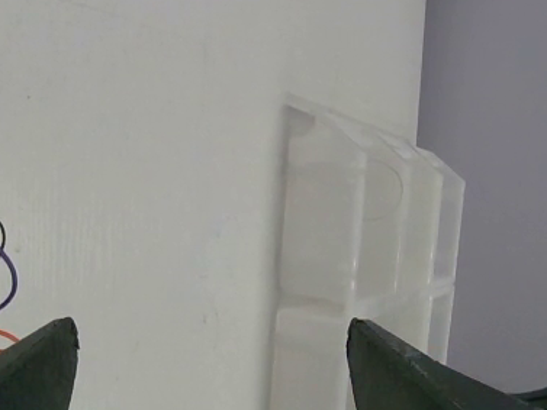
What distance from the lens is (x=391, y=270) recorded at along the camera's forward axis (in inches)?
23.34

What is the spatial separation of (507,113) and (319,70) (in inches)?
15.51

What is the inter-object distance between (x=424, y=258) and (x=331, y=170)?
239 mm

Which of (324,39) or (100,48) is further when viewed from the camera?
(324,39)

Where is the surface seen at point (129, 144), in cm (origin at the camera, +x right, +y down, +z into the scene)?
(-9.3, -3.9, 36.7)

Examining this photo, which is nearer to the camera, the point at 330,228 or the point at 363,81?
the point at 330,228

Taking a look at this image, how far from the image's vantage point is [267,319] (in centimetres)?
53.0

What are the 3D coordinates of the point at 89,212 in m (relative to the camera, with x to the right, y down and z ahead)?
(-0.112, 0.004, 0.339)

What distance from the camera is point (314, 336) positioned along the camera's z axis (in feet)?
1.692

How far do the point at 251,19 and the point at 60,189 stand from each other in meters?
0.239

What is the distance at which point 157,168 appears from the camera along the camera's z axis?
15.37 inches

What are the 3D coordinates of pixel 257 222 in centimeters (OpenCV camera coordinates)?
(-1.5, 1.6, 50.6)

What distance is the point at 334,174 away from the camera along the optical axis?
51.3 centimetres

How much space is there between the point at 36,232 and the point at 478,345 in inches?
29.66

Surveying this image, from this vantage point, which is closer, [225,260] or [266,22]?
[225,260]

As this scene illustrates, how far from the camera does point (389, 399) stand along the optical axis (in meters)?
0.114

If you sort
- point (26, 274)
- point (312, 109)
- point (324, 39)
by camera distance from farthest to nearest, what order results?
point (324, 39)
point (312, 109)
point (26, 274)

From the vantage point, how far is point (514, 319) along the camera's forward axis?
857mm

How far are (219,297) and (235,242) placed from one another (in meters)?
0.049

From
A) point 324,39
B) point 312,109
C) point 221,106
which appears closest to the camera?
point 221,106

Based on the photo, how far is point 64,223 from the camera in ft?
1.058

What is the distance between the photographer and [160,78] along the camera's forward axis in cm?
39.0

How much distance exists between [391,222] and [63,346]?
0.497 meters
